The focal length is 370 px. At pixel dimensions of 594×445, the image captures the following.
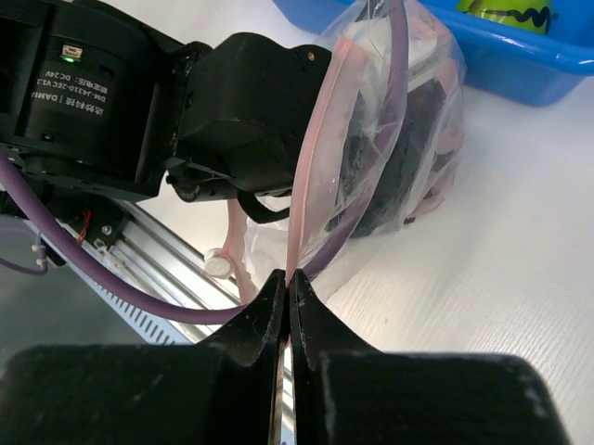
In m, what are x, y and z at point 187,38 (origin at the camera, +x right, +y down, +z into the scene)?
(-0.160, -0.276, 0.531)

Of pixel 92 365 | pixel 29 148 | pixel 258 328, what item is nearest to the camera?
pixel 92 365

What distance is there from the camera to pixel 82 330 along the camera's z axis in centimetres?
51.0

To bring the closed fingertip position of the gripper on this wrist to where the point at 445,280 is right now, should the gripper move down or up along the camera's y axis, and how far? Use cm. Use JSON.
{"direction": "down", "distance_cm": 3.3}

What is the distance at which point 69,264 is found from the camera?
0.536m

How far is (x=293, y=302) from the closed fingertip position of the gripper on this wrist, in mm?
44

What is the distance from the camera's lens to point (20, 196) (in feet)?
0.488

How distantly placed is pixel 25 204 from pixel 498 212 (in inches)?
14.40

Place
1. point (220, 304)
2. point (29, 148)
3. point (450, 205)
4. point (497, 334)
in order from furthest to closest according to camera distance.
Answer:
point (220, 304)
point (450, 205)
point (497, 334)
point (29, 148)

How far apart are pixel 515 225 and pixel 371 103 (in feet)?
0.864

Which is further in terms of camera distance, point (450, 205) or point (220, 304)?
point (220, 304)

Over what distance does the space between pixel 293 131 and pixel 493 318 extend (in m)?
0.294

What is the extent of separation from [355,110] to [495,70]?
24.9cm

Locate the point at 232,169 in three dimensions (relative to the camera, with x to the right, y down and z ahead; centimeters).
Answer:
(-3.1, -2.7, 17.3)

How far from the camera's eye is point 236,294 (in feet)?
1.415

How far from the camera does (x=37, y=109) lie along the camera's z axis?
0.145 metres

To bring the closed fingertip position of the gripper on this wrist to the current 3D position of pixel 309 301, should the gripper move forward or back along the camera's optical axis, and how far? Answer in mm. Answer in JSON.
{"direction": "back", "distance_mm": 43}

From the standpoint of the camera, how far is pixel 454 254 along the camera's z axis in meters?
0.355

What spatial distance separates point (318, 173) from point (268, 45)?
5.0 centimetres

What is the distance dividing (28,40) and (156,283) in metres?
0.369

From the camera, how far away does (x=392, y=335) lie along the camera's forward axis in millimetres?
363

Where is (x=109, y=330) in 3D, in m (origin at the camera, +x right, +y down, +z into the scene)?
(-0.256, 0.143, 0.492)

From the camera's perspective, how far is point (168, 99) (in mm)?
178

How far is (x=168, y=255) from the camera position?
1.566ft

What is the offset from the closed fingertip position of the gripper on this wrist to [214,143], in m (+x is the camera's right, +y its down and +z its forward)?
(-0.031, -0.055, 0.005)

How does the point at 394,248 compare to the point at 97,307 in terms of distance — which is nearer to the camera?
the point at 394,248

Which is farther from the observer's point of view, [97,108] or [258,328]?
[97,108]
